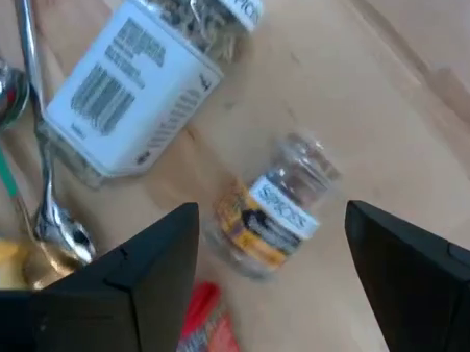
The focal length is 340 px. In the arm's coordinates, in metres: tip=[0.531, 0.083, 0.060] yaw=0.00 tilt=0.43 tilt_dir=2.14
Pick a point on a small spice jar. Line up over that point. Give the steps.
Small spice jar: at (270, 211)
Going straight down, the gripper lands at: (288, 211)
Offset right in the picture ≈ -0.007 m
Offset up in the picture ≈ 0.000 m
Picture right, in the arm's axes = (cos(yaw), sin(yaw)) = (cos(0.00), sin(0.00)) = (1.000, 0.000)
Picture up, in the arm's axes = (-sin(yaw), cos(yaw)) = (0.000, 1.000)
Move = offset right * picture right + offset up * picture up = -0.007 * (1.000, 0.000) + 0.000 * (0.000, 1.000) = (-0.007, 0.000) m
New position = tip + move = (0.531, 0.083) + (-0.007, 0.000) = (0.524, 0.083) m
Length of the move = sqrt((-0.007)^2 + 0.000^2) = 0.007 m
Lined up before the move (within 0.02 m)? 0.007 < 0.02, so yes
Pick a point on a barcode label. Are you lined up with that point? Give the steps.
Barcode label: at (156, 72)
Going straight down, the gripper lands at: (288, 211)
Offset right in the picture ≈ -0.051 m
Offset up in the picture ≈ 0.054 m
Picture right, in the arm's axes = (cos(yaw), sin(yaw)) = (cos(0.00), sin(0.00)) = (1.000, 0.000)
Picture up, in the arm's axes = (-sin(yaw), cos(yaw)) = (0.000, 1.000)
Move = offset right * picture right + offset up * picture up = -0.051 * (1.000, 0.000) + 0.054 * (0.000, 1.000) = (-0.051, 0.054) m
New position = tip + move = (0.531, 0.083) + (-0.051, 0.054) = (0.480, 0.137) m
Length of the move = sqrt((-0.051)^2 + 0.054^2) = 0.074 m
Lined up (within 0.02 m)? 0.074 >= 0.02, so no
